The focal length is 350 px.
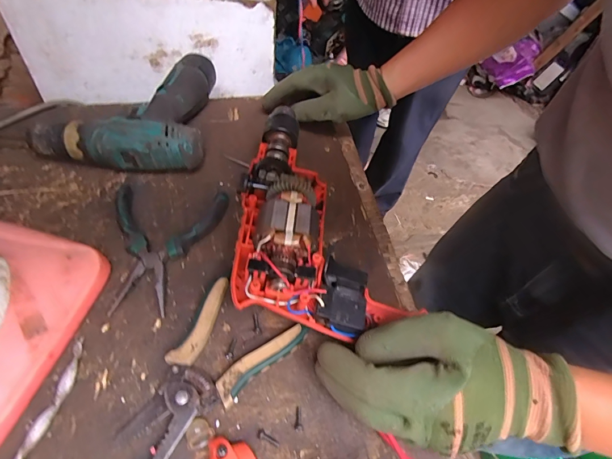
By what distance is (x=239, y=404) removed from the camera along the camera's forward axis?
275 mm

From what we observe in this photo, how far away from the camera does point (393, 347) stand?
252mm

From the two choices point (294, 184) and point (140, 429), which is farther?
point (294, 184)

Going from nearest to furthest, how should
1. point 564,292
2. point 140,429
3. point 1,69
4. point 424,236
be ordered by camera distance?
point 140,429
point 564,292
point 1,69
point 424,236

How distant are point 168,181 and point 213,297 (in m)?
0.171

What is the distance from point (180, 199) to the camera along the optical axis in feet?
1.291

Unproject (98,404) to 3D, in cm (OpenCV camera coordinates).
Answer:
(-15.7, 13.2, 26.5)

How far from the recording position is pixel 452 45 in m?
0.400

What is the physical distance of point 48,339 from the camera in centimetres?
27.4

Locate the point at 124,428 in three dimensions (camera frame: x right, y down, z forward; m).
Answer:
(-0.130, 0.143, 0.252)

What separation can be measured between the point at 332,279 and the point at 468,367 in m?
0.128

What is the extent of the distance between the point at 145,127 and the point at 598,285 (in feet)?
1.731

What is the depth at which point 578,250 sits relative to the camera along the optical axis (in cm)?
39.4

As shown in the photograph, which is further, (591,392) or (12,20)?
(12,20)

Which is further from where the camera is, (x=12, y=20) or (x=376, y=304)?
(x=12, y=20)

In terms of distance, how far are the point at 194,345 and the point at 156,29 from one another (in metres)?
0.448

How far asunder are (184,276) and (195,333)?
67 millimetres

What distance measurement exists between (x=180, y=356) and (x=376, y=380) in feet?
0.509

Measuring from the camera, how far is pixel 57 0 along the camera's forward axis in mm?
459

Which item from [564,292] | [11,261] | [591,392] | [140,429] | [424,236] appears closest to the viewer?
[591,392]

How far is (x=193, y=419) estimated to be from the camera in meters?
0.257

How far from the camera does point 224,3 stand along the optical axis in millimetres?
481

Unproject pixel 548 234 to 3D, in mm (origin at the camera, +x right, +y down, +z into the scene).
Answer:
(296, 7, 428)
